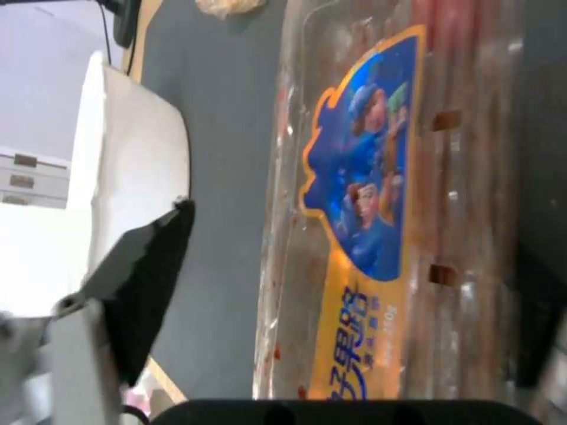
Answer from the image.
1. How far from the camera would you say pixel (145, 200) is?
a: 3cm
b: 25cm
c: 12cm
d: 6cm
b
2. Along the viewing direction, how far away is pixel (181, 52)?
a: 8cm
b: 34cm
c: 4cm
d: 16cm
b
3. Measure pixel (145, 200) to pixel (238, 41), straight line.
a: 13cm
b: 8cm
a
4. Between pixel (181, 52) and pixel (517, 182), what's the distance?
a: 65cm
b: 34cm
b
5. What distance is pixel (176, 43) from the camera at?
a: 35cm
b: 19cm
a
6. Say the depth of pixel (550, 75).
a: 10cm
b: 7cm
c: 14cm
a
